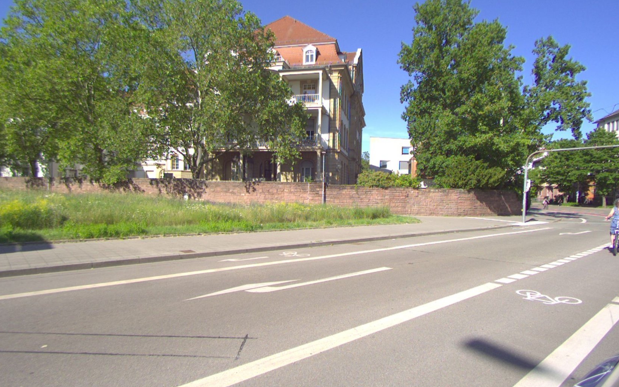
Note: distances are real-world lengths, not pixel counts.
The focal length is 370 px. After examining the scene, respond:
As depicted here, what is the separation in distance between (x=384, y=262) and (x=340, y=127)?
34.7 metres

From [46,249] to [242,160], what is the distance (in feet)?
110

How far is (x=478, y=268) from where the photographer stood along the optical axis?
28.1ft

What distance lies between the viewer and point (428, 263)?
912 cm

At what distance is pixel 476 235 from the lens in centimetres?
1688

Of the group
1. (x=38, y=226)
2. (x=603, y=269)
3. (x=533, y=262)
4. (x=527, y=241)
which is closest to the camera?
(x=603, y=269)

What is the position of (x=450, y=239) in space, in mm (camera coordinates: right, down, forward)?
(5538, 1739, 15086)

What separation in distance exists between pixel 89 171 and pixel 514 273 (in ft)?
121

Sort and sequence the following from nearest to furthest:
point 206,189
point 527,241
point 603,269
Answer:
point 603,269 → point 527,241 → point 206,189

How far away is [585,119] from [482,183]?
30.0ft

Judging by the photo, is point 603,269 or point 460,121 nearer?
point 603,269

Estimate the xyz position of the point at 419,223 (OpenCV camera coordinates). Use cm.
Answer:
(596, 160, 2078)

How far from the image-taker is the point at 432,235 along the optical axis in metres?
16.8

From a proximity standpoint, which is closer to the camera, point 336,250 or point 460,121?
point 336,250

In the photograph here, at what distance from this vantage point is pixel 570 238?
54.0ft

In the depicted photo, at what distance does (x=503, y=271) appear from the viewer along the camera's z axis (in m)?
8.24

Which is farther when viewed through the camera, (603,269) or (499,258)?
(499,258)

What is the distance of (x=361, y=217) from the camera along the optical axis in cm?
2139

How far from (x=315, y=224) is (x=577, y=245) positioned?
31.6 feet

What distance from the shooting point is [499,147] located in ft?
109

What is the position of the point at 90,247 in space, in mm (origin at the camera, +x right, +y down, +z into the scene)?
(-5631, 1320, 9233)

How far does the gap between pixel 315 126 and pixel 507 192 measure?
20490mm

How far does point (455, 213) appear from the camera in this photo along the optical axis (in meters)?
32.4
